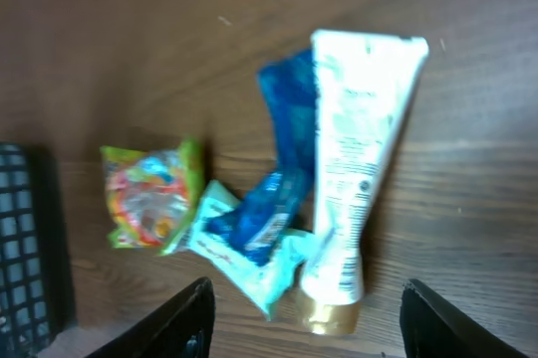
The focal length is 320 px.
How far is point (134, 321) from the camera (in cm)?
47.0
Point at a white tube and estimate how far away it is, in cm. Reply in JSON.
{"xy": [370, 64], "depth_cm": 22.0}
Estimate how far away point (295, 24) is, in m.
0.270
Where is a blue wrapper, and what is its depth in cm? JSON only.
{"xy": [250, 227], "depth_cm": 25.0}
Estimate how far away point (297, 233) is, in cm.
27.9
